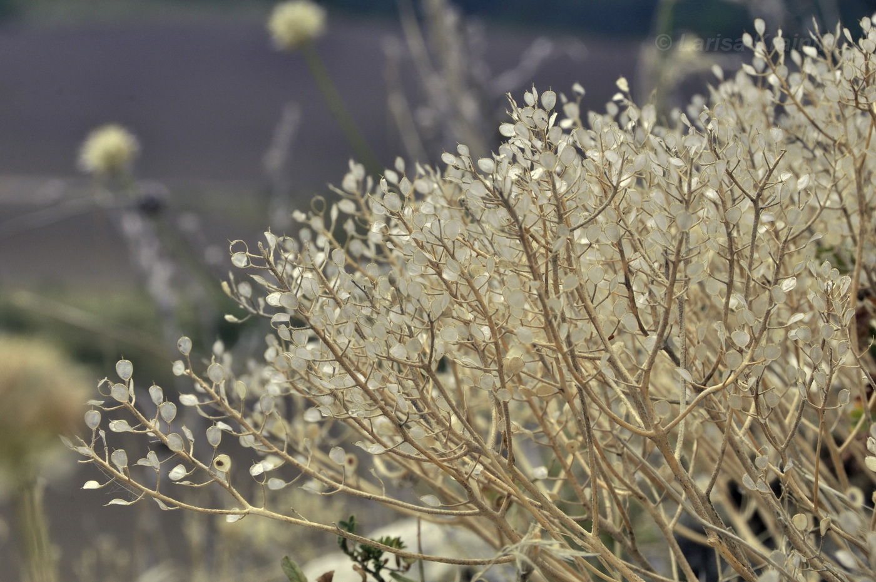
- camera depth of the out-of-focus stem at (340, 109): 15.4 inches
